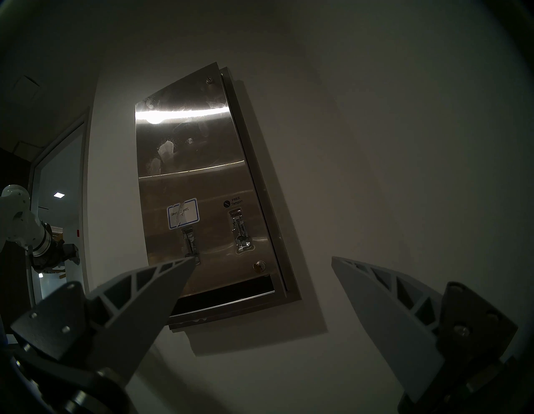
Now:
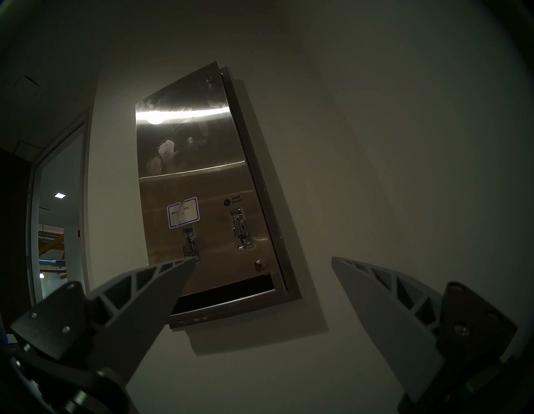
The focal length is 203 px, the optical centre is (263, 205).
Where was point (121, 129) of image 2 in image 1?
[121, 129]
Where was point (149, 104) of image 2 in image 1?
[149, 105]
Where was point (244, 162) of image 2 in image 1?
[243, 162]
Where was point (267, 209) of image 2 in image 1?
[267, 210]
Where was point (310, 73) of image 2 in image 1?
[310, 74]
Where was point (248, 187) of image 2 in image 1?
[248, 188]
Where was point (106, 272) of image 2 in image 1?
[106, 273]
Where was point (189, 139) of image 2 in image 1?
[189, 139]
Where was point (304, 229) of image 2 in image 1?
[304, 230]
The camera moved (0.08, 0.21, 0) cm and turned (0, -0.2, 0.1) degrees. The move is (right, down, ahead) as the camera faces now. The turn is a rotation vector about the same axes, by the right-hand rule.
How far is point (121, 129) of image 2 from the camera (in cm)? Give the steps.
Match in image 1: (121, 129)
Lens distortion: too large to triangulate
Depth by eye ≈ 67.1 cm
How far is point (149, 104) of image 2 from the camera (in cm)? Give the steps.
Match in image 1: (149, 105)
Lens distortion: too large to triangulate
Depth by eye ≈ 59.0 cm
